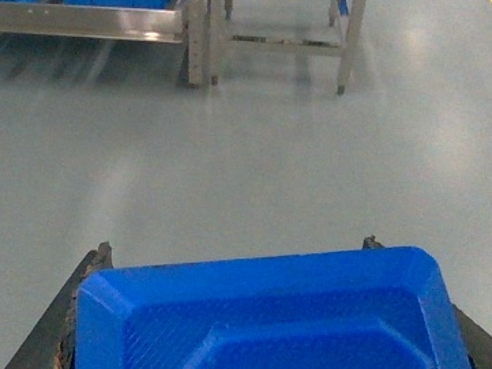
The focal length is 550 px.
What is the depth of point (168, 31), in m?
1.756
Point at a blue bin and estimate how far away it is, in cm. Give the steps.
Position in the image: (320, 354)
Endpoints: (77, 354), (466, 354)
Size in the image = 466 - 77 = 389 px
Physical size ≈ 4.7 cm
Depth = focal length · physical size / size in the image = 550 · 4.7 / 389 = 6.6 cm
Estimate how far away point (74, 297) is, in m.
0.073
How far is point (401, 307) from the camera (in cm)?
6.6
